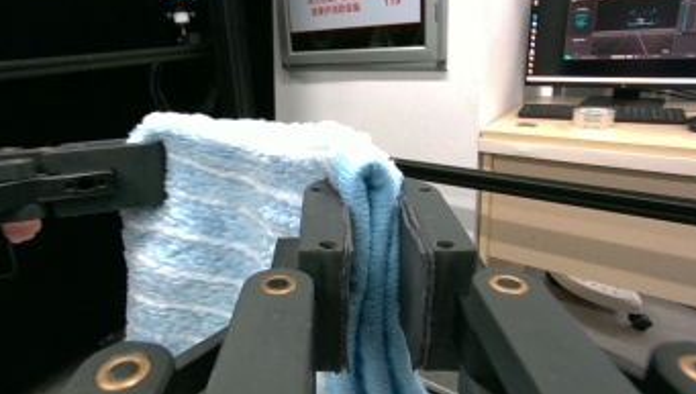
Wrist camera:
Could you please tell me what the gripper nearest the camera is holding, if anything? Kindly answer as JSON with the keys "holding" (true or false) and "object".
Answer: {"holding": true, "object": "light blue and white striped towel"}
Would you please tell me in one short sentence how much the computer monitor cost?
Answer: I can't tell the monitor's price from the photo.
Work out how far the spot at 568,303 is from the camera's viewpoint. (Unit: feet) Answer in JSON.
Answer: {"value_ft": 5.6}
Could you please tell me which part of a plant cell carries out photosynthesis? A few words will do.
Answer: The chloroplast
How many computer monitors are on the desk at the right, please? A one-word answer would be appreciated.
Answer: One
